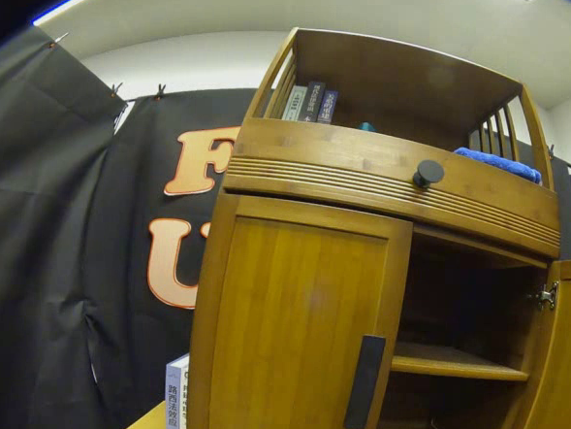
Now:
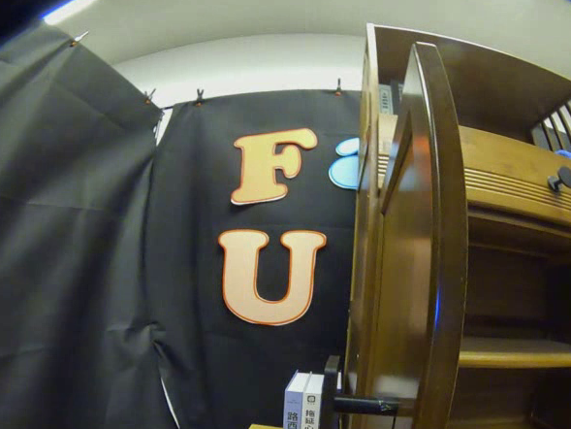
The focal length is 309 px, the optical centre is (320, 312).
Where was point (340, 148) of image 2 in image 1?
hidden
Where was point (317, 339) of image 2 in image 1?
hidden
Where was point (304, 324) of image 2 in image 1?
hidden
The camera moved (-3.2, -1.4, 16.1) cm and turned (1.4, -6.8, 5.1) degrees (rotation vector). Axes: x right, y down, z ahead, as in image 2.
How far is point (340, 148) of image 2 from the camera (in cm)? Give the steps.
Match in image 1: hidden, so can't triangulate
Depth ~ 43.2 cm
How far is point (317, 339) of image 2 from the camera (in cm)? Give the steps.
Match in image 1: hidden, so can't triangulate
Depth ~ 46.3 cm
